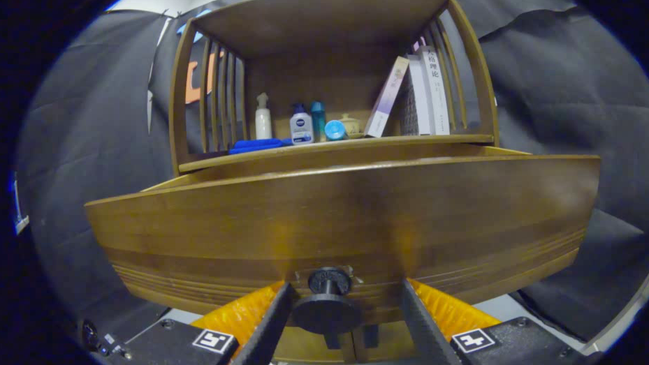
Please give distance of the wooden countertop at pixel <427, 140> from the white spray bottle at pixel <263, 119>.
Answer: approx. 472 millimetres
the depth at the white spray bottle at pixel <263, 119>?
Answer: approx. 610 millimetres
Depth-wise, how much farther is the blue-capped bottle at pixel <301, 126> than the round black knob at pixel <327, 310>?
Answer: approx. 492 millimetres
What's the straight distance from the round black knob at pixel <327, 310> over to the blue-capped bottle at pixel <301, 126>?
Answer: approx. 557 millimetres
Measure the spot at <270, 262> to the spot at <358, 228>, straight line.
Answer: approx. 65 millimetres
I'm wondering how far the spot at <232, 163> is from the spot at <355, 105>.
Answer: approx. 430 millimetres
Which has more distance from the camera: the wooden countertop at pixel <427, 140> or the spot at <480, 263>?
Answer: the wooden countertop at pixel <427, 140>
